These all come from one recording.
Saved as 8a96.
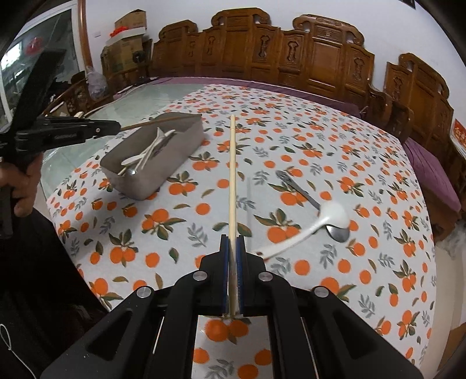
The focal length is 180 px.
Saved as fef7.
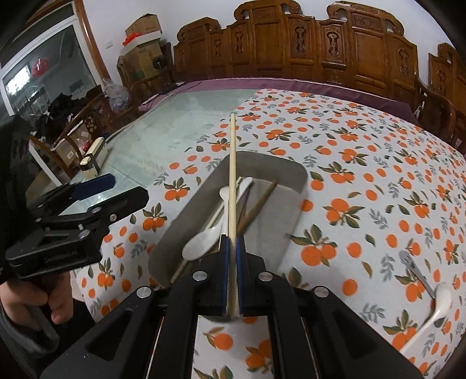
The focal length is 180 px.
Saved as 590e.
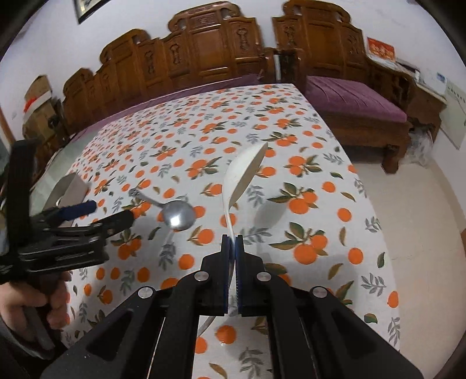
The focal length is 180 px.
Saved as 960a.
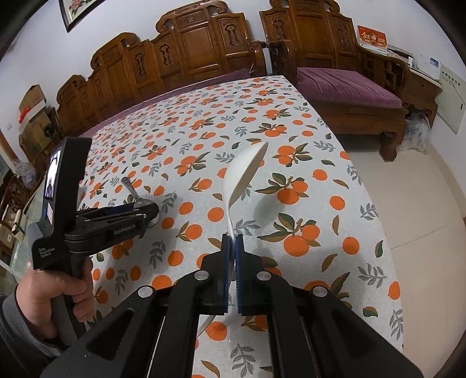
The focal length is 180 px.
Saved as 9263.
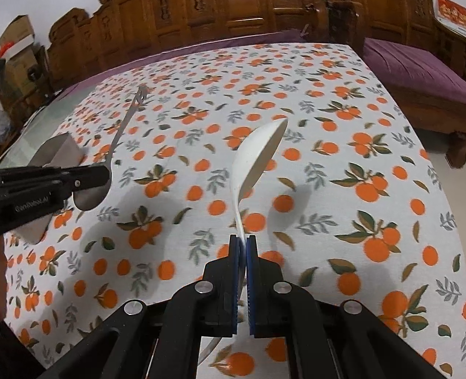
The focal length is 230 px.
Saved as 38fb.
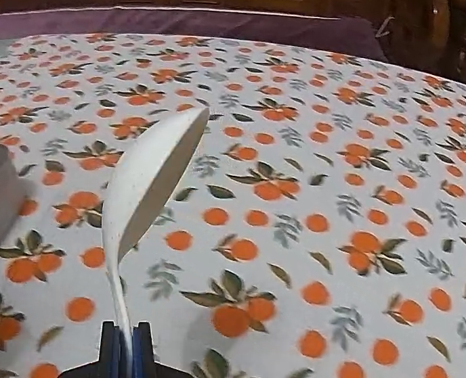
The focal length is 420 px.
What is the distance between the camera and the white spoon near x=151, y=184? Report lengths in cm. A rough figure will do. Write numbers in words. Thirteen centimetres.
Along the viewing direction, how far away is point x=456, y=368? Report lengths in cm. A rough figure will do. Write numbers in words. Twenty-five centimetres.
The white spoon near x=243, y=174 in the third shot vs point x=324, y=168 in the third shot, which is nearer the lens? The white spoon near x=243, y=174 in the third shot.
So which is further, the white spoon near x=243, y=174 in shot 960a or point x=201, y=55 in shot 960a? Point x=201, y=55 in shot 960a.
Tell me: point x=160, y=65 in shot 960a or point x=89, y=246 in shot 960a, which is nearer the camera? Point x=89, y=246 in shot 960a.
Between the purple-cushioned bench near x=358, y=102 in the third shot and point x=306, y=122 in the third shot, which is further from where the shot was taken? The purple-cushioned bench near x=358, y=102 in the third shot.
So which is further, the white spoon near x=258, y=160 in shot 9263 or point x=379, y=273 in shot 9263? Point x=379, y=273 in shot 9263.
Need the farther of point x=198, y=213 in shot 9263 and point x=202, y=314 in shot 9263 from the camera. Point x=198, y=213 in shot 9263.
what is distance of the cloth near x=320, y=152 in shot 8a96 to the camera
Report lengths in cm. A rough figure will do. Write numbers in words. Thirty-five centimetres.
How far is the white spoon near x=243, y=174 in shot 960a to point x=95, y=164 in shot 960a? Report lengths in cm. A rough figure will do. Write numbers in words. Fifty-one centimetres.
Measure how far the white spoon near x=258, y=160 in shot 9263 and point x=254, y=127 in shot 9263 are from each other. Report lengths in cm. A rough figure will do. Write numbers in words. Nineteen centimetres.
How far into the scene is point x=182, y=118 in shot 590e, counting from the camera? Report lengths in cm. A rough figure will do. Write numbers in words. Forty-six centimetres.
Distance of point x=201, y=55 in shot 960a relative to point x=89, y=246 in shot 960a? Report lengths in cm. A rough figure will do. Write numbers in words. One hundred thirty centimetres.
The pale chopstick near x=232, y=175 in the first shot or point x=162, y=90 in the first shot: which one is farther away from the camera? Point x=162, y=90 in the first shot.
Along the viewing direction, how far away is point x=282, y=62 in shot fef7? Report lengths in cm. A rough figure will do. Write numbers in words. Ninety-five centimetres.
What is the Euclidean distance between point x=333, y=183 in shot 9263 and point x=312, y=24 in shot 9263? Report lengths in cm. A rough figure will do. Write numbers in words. Eighty-one centimetres.
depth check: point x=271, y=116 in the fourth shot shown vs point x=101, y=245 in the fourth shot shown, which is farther Point x=271, y=116 in the fourth shot shown.
